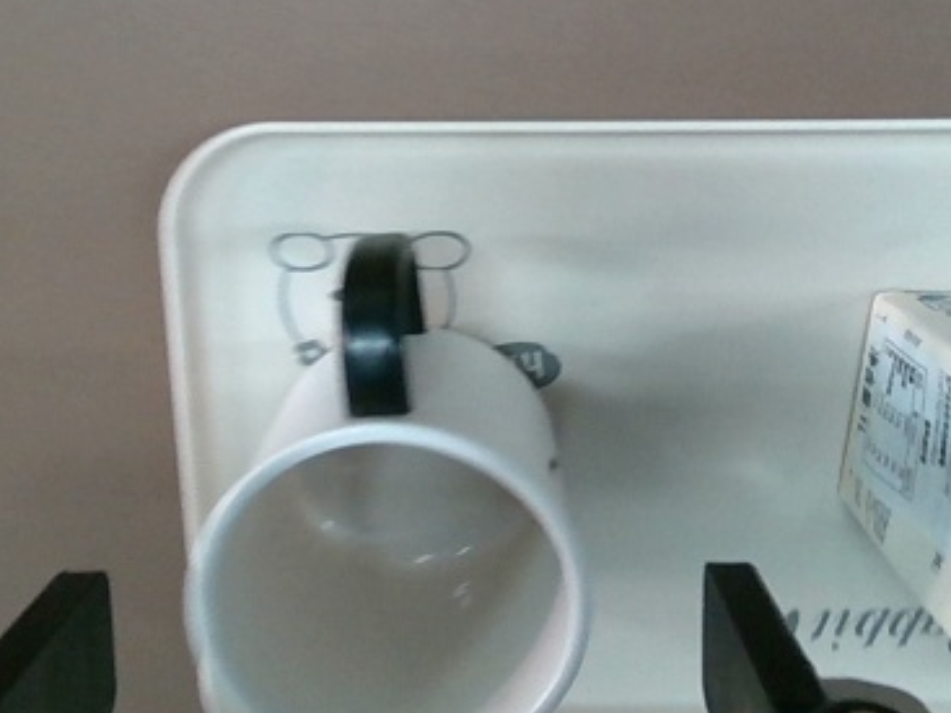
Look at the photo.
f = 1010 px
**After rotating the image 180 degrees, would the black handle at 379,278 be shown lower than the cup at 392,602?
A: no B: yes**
B

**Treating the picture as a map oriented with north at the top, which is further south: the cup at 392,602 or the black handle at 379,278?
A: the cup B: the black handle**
A

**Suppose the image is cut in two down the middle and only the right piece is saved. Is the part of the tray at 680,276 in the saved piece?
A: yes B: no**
A

